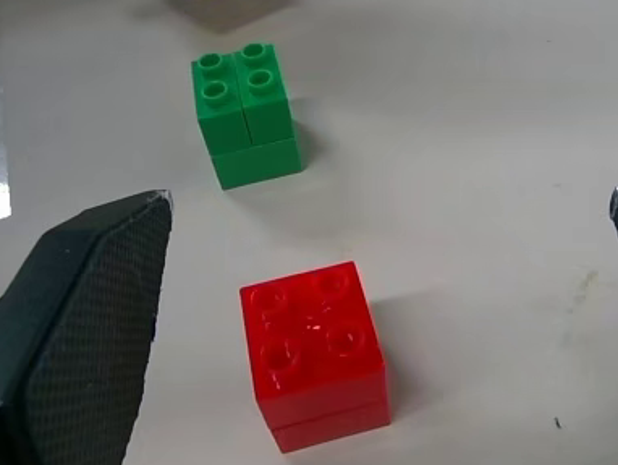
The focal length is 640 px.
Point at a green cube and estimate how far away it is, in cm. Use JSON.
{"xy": [215, 83], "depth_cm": 21.0}
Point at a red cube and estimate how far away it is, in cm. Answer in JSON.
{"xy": [316, 355], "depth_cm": 14.5}
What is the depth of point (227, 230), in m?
0.213
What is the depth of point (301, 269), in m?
0.201
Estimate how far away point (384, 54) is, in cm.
26.3
